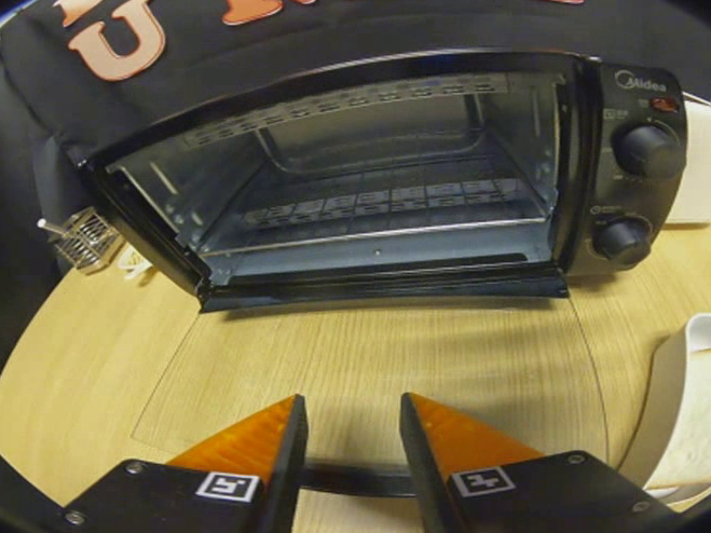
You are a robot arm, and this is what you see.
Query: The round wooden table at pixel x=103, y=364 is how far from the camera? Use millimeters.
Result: 312 millimeters.
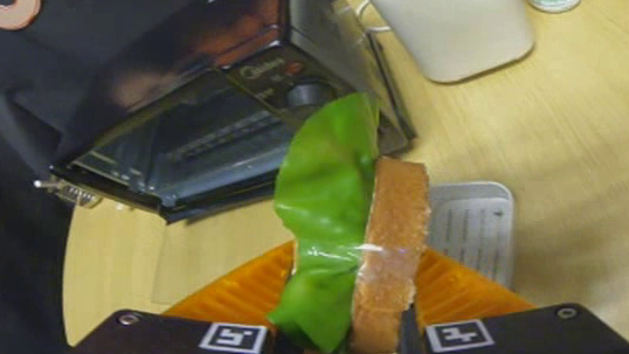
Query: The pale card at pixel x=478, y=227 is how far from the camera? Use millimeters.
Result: 271 millimeters.
